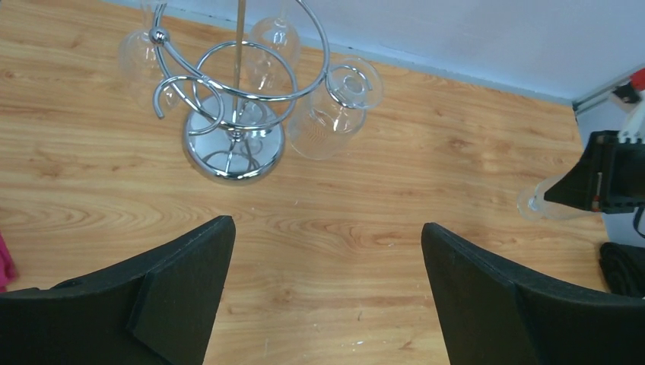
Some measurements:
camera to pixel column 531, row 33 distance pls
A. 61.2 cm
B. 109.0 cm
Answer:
A. 61.2 cm
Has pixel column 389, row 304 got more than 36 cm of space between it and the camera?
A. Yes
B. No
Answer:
A. Yes
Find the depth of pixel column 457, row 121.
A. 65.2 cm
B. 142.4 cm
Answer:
A. 65.2 cm
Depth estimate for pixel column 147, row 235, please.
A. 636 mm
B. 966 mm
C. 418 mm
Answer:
C. 418 mm
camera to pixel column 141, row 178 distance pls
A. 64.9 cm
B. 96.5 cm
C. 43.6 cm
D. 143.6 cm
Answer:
C. 43.6 cm
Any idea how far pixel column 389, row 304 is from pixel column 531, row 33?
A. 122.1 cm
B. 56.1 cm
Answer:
B. 56.1 cm
